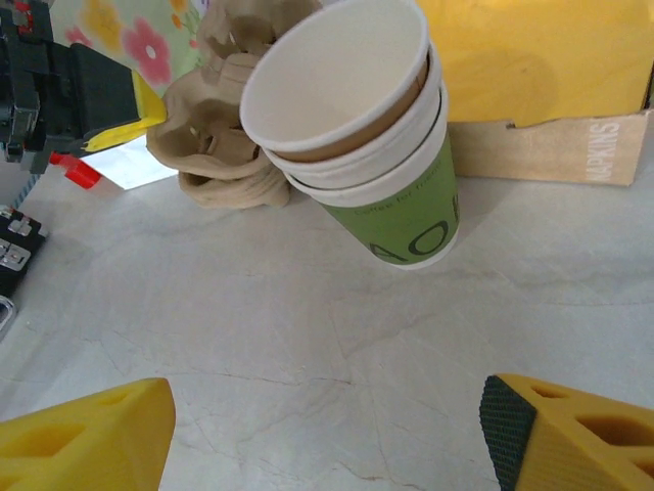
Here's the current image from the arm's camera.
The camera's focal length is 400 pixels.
(1) What's the camera depth reading for the point at (x=423, y=367)? Give it in inches. No need to be exact.
Solution: 9 in
(2) Tell me if the point at (x=348, y=319) is nearer to the camera than 5 in.
Solution: no
(3) I'm trying to figure out if the point at (x=376, y=332) or the point at (x=76, y=395) is closer to the camera. Which?
Solution: the point at (x=376, y=332)
(4) What's the range from the camera to the point at (x=590, y=364)? Give it in inches. No need to be exact.
Solution: 8 in
(5) The point at (x=202, y=74) is how far from the camera? Give it in inches. No need to be exact.
Solution: 13 in
